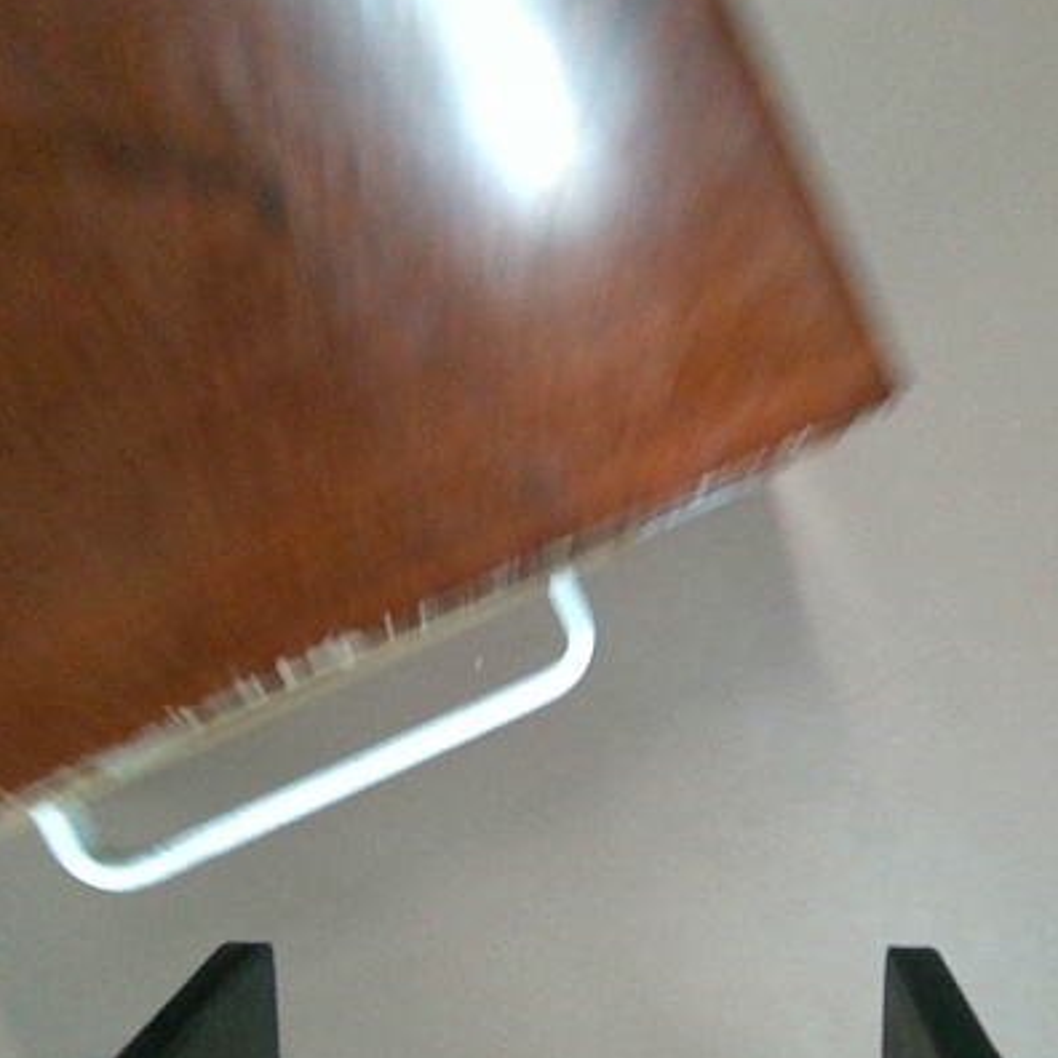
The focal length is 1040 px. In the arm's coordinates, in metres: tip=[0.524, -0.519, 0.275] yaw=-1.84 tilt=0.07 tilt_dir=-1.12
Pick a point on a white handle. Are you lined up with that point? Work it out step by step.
White handle: at (538, 690)
Spot straight below the gripper: (585, 728)
Gap right in the picture ≈ -0.019 m
Gap up in the picture ≈ 0.017 m
Picture right, in the arm's axes = (cos(yaw), sin(yaw)) = (cos(-1.84), sin(-1.84)) = (-0.266, -0.964)
Picture up, in the arm's axes = (-sin(yaw), cos(yaw)) = (0.964, -0.266)
Move = gap right × picture right + gap up × picture up = -0.019 × (-0.266, -0.964) + 0.017 × (0.964, -0.266) = (0.021, 0.014) m
Target = tip + move = (0.524, -0.519) + (0.021, 0.014) = (0.545, -0.505) m
Distance to move = √(0.021² + 0.014²) = 0.025 m
Lined up (within 0.02 m)? 0.025 ≥ 0.02, so no
